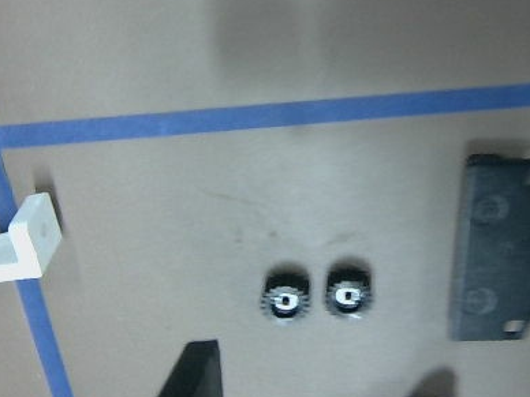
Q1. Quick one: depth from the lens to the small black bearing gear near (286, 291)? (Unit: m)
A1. 0.280 meters

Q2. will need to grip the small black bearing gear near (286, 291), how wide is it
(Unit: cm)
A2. 2.1 centimeters

